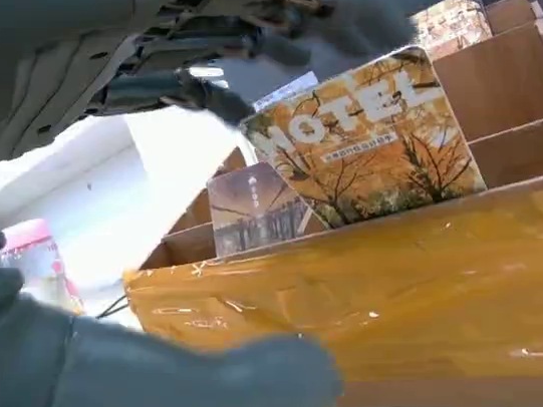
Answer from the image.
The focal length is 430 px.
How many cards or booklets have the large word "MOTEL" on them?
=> There is one with the large word "MOTEL" on it.
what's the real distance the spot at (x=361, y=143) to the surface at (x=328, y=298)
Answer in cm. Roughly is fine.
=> It comes to 6 cm.
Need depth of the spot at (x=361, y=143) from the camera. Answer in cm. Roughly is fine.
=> Looks like 12 cm.
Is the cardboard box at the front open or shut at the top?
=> The box is open at the top.
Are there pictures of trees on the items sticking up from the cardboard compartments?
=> Yes, they have pictures of trees on them.
